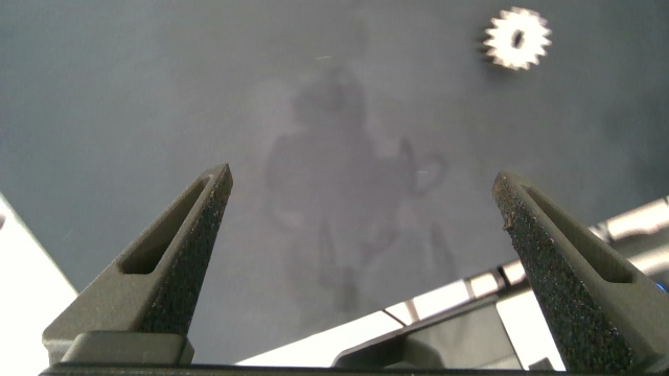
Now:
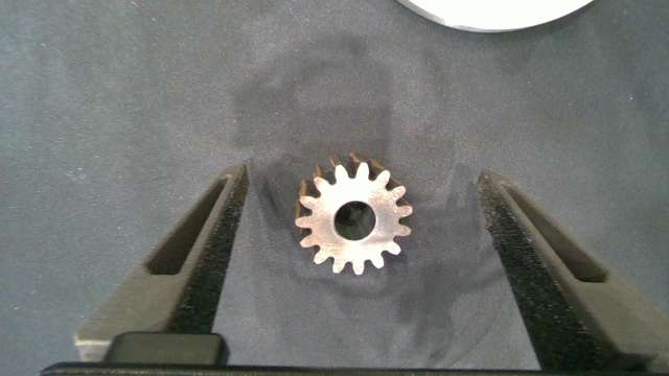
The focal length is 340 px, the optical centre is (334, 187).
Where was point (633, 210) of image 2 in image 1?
[642, 92]
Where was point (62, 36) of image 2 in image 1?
out of view
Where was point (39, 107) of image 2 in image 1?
out of view
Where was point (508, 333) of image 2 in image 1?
[554, 151]
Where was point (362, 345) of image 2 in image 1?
[477, 133]
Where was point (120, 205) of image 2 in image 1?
[391, 14]
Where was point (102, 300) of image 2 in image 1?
[361, 65]
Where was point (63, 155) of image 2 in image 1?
out of view
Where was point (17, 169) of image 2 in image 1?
out of view
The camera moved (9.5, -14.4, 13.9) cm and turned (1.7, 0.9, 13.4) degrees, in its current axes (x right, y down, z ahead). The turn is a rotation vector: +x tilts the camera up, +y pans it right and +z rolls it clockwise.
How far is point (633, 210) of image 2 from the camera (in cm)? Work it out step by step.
Same point in image 1: (642, 92)
Lens distortion: small
Corrected for the turn = (642, 92) rotated by (-1.7, -0.9, -13.4) degrees = (601, 38)
Shift in y = 38 - 210 = -172 px
Pixels from centre = 38 - 187 = -149 px
Depth = (focal length * move down - pixels from centre * move ahead) / shift = (340 * (-14.4) - (-149) * 13.9) / (-172) = (-4896 - (-2071.1)) / (-172) = -2824.9 / (-172) = 16.4 cm
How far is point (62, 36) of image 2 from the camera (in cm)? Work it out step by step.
Same point in image 1: out of view, so can't triangulate
Estimated depth: about 11.8 cm
